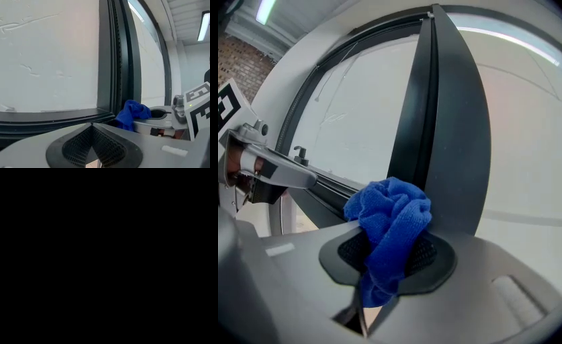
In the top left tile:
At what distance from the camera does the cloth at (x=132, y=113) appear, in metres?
0.165 m
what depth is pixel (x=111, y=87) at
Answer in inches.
8.5 in
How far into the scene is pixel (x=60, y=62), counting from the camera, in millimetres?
175 mm
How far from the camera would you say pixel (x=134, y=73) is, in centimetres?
22.9 cm
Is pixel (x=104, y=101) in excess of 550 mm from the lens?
no
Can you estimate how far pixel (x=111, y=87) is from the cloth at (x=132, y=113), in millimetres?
87 mm
